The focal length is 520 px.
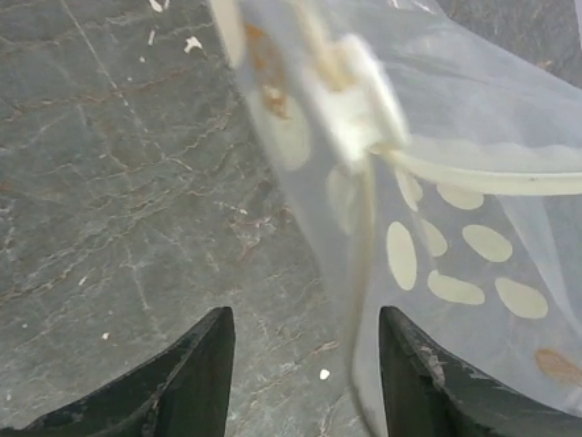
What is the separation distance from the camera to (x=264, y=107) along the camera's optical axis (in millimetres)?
300

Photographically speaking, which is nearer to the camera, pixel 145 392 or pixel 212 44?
pixel 145 392

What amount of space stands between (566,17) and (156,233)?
527 mm

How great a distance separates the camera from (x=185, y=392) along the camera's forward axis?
0.289 feet

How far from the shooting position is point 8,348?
210mm

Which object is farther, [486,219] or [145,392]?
[486,219]

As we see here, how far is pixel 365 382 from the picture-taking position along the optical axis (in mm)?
329

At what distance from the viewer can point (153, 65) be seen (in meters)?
0.262

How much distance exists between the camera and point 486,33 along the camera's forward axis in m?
0.454

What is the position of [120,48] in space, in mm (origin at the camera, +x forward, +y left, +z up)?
(252, 81, 81)

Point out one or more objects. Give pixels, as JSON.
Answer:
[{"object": "zipper", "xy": [541, 182]}]

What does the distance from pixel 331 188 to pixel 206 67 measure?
10.3 centimetres

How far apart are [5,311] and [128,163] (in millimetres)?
84

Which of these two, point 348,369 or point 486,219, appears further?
point 486,219

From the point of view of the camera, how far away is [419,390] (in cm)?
8.9

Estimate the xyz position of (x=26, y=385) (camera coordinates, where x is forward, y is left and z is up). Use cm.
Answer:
(21.3, 11.0, -6.9)

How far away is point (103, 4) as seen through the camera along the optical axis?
249 mm
